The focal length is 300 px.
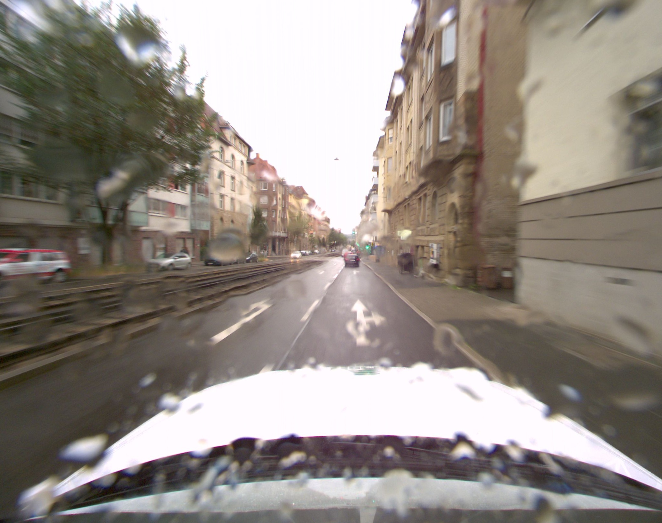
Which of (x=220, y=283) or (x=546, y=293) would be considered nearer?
(x=546, y=293)

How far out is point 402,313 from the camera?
7434 mm

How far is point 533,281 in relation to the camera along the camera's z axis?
663cm

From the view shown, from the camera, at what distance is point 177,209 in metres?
33.1

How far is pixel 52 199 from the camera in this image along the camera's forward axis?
66.0ft

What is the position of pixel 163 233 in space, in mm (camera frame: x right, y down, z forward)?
(-16338, -2770, 30648)

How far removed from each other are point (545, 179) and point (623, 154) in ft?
5.55

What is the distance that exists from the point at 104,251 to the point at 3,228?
432 centimetres

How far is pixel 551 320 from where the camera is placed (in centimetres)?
593

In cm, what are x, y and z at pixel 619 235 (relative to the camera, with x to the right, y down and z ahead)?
(448, -40, 436)

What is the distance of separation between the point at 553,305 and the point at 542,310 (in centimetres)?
41

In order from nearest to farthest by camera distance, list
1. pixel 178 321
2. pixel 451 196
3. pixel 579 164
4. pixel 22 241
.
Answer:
pixel 579 164
pixel 178 321
pixel 451 196
pixel 22 241

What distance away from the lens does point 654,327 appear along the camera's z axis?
3.85 m

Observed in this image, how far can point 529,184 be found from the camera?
6.79 meters

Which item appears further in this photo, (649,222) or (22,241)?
(22,241)

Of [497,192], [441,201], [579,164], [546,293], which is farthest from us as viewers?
[441,201]

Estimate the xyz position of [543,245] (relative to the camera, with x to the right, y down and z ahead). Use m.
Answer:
(4.62, -0.34, 6.20)

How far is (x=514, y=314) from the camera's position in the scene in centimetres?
656

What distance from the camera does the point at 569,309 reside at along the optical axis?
549 centimetres

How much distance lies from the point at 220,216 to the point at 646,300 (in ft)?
145

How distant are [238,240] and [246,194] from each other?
8.62 m

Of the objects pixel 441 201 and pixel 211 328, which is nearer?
pixel 211 328

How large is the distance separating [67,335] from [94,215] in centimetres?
2099
